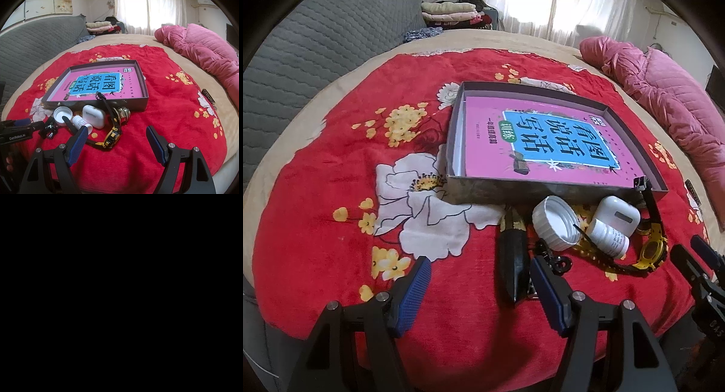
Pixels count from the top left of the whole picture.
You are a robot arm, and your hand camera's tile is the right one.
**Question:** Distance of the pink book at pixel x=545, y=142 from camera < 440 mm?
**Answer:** yep

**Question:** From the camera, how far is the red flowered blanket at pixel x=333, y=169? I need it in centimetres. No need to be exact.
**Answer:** about 17 cm

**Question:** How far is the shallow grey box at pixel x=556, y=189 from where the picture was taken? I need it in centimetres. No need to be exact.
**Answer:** about 16 cm

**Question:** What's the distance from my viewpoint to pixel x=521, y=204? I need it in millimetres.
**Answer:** about 177 mm

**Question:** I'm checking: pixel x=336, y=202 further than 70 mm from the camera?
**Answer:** yep

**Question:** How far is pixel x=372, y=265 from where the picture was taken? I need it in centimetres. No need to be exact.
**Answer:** about 13 cm

